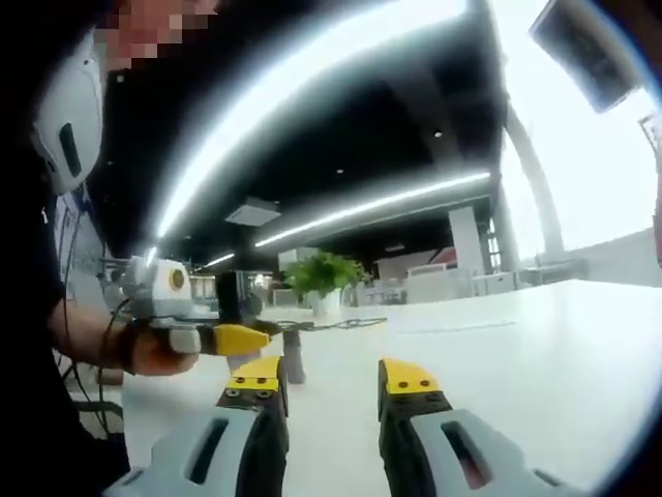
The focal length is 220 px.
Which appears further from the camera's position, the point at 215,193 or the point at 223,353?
the point at 215,193

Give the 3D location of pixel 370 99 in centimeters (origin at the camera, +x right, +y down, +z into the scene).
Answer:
(30.6, -162.8, 186.3)

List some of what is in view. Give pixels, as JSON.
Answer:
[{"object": "white table", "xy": [538, 352]}]

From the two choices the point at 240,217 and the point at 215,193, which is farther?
the point at 240,217

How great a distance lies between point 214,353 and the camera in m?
0.154

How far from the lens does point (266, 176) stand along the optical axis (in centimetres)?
300.8

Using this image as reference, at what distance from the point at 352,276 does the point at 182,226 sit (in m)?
4.632

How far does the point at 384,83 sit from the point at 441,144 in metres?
1.338

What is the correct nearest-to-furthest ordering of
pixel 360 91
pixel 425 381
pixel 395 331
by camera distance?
1. pixel 425 381
2. pixel 395 331
3. pixel 360 91

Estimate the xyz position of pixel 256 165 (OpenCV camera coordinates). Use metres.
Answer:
(-1.198, -1.258, 2.713)

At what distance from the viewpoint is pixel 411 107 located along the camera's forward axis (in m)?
1.926

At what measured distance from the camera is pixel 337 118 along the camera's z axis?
6.929 ft

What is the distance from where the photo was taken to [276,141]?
2345mm

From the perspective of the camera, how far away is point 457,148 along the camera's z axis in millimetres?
2616

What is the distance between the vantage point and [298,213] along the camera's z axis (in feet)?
14.319

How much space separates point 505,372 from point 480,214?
535.8cm

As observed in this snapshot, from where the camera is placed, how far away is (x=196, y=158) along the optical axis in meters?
2.152

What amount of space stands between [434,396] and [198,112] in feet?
8.501
